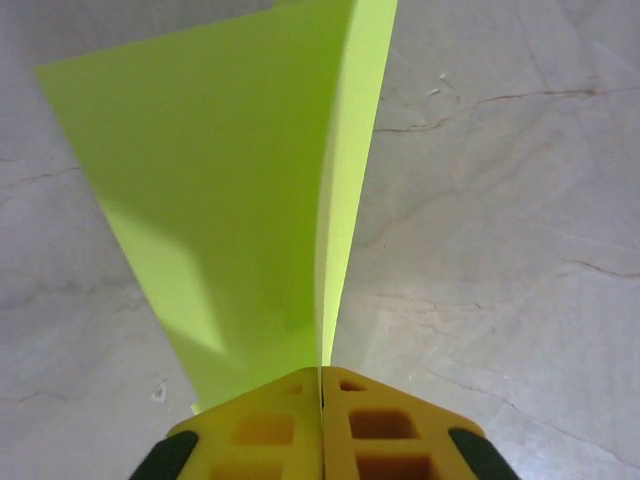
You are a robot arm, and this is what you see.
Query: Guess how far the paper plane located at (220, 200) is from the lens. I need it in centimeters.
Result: It's about 11.1 centimeters away.
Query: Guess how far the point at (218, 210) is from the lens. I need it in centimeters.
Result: It's about 11.2 centimeters away.
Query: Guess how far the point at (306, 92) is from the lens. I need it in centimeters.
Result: It's about 9.9 centimeters away.
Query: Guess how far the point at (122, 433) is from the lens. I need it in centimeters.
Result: It's about 14.9 centimeters away.
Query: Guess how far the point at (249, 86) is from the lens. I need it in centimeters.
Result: It's about 9.9 centimeters away.
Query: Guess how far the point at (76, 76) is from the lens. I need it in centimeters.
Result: It's about 10.4 centimeters away.
